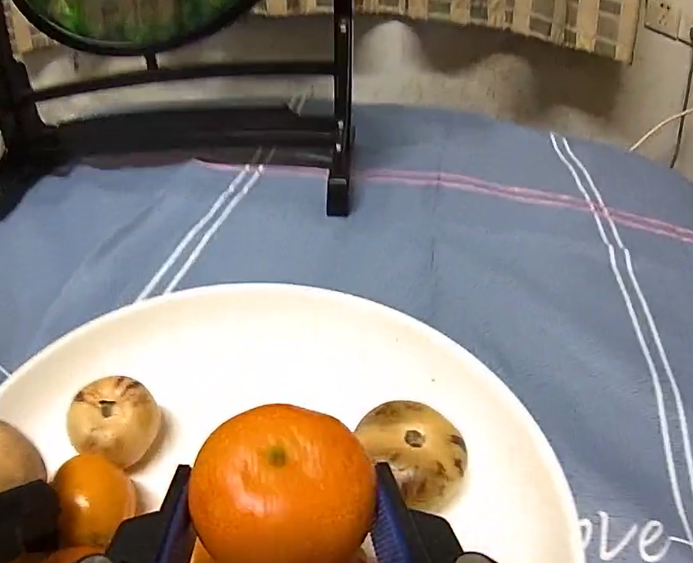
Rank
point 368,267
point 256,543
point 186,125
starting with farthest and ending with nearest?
point 186,125 → point 368,267 → point 256,543

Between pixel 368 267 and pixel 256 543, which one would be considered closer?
pixel 256 543

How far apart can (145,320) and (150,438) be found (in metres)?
0.065

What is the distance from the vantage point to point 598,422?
8.04 inches

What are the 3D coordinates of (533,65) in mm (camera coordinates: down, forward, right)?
(-465, 879, 400)

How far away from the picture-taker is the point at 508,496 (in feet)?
0.525

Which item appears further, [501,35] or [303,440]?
[501,35]

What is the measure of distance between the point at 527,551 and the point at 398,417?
0.232ft

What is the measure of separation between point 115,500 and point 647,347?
28.6 centimetres

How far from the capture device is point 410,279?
294 mm

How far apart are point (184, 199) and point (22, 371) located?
225 millimetres

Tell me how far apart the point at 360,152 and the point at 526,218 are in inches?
6.91

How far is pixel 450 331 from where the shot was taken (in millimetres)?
256

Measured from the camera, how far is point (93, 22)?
34.4 cm

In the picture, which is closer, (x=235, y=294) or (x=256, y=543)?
(x=256, y=543)

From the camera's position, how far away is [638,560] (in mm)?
145

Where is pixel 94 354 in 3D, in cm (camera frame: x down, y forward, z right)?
(3.2, 20.2, -12.0)

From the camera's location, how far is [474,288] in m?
0.285

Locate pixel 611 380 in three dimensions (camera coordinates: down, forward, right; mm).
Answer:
(47, 225, 145)

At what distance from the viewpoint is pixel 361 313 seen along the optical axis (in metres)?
0.221

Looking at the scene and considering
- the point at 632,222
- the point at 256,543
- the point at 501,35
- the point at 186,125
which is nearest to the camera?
the point at 256,543

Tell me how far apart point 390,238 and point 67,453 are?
0.244 m

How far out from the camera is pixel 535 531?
0.145m
